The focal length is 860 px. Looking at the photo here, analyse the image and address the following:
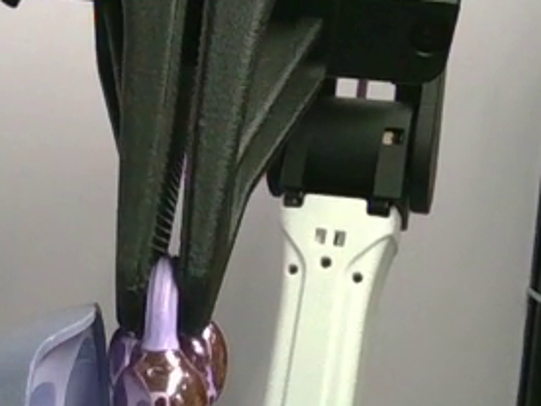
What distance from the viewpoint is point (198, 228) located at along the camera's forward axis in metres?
0.117

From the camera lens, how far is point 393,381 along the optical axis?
754mm

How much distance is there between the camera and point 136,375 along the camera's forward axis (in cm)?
11.2

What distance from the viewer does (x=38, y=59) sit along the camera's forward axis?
0.663 m

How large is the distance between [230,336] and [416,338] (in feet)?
0.521

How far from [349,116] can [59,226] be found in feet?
1.036

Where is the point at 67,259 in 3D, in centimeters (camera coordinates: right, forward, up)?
(-16.8, 69.5, -4.6)

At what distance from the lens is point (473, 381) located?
758 mm

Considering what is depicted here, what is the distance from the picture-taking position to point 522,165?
726 mm

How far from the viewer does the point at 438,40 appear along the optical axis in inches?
6.90

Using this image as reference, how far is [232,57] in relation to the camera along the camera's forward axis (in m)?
0.119

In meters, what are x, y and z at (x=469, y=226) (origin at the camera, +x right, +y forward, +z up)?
(0.164, 0.732, -0.019)

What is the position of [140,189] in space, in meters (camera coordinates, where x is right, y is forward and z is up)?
(-0.018, 0.117, 0.002)

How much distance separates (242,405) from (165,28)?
65.1cm

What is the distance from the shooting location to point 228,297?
72.2 centimetres
